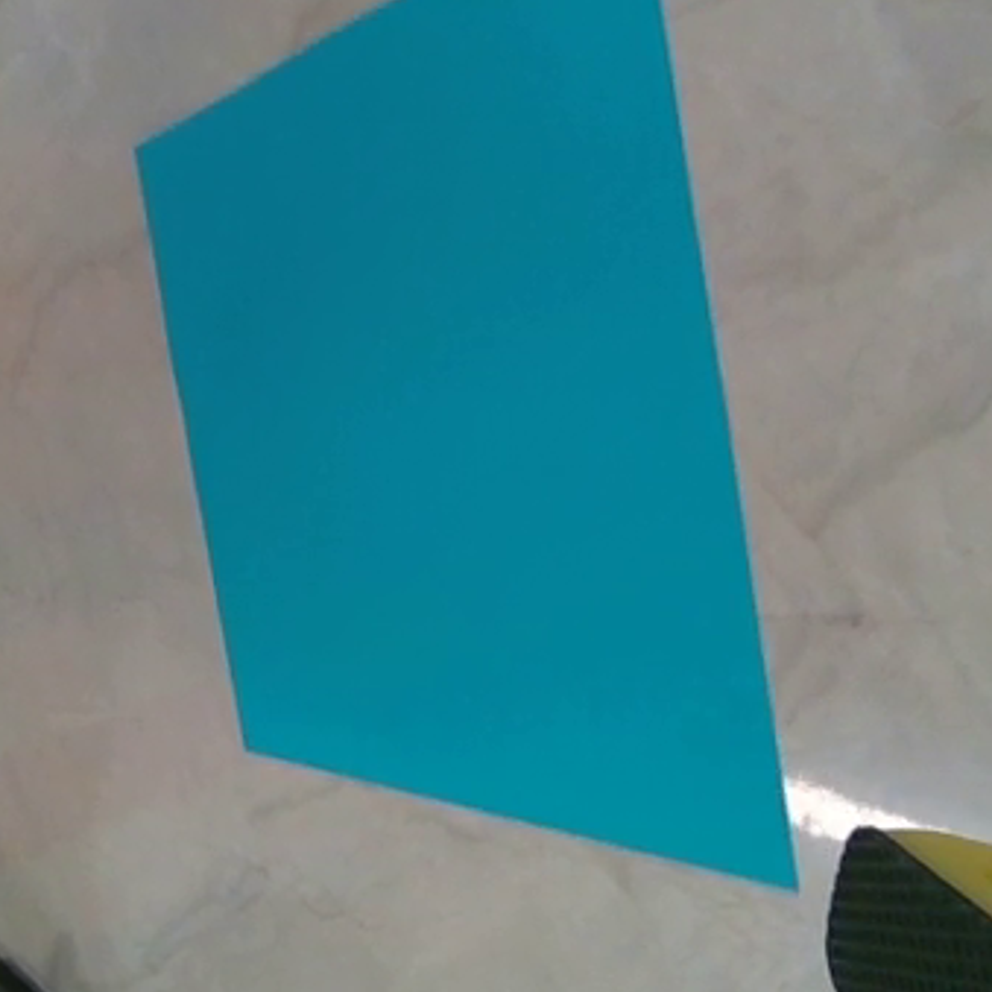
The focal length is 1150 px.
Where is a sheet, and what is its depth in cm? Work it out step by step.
Pixel: (457, 370)
Edge pixels: (387, 3), (518, 820)
Span in the image = sqrt((518 - 387)**2 + (820 - 3)**2) = 827 px
True span ~ 19.5 cm
Distance = focal length * true span / span in the image = 1150 * 19.5 / 827 = 27.1 cm
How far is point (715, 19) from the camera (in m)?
0.201
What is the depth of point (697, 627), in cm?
22.7
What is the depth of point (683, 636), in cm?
23.0
